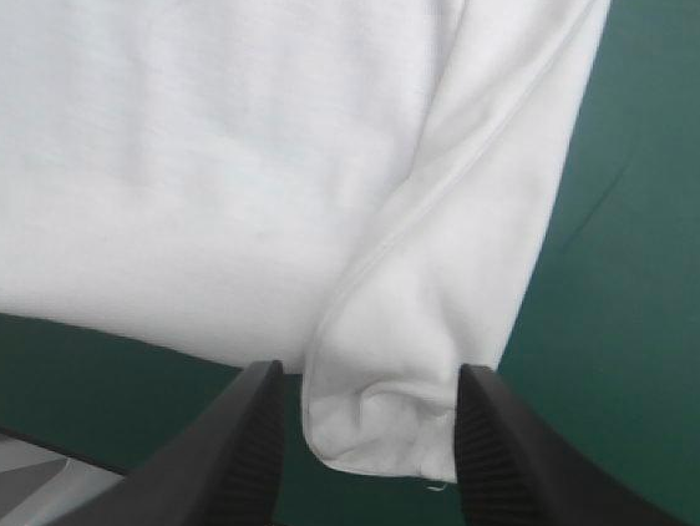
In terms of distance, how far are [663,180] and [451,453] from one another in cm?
10.3

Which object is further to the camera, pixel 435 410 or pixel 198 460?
pixel 435 410

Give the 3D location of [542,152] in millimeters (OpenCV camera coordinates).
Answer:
(55, -31, 174)

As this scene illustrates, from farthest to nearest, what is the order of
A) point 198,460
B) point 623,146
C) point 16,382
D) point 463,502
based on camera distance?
point 16,382 → point 623,146 → point 463,502 → point 198,460

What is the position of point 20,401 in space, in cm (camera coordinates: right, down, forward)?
(-11.2, 4.7, 21.4)

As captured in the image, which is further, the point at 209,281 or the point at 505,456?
the point at 209,281

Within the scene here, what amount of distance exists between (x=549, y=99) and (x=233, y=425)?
12.7cm

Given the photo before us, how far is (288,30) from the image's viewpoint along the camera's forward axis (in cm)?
17.4

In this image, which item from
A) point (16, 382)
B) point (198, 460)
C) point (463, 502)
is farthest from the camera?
point (16, 382)

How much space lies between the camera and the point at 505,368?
0.193 metres

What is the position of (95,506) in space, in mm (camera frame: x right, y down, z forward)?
(-29, 28, 73)

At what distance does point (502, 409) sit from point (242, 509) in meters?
0.043

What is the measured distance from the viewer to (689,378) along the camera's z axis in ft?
0.616

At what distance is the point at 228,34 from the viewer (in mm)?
179

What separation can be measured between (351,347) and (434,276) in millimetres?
33

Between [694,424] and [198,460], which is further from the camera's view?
[694,424]

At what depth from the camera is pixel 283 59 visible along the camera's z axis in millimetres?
176

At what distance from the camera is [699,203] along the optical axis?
6.96 inches

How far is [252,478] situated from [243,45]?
12.7cm

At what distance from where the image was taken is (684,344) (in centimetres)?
18.6

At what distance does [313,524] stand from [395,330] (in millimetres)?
78

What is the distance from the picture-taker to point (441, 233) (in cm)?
18.1

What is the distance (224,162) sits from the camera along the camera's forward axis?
188 millimetres
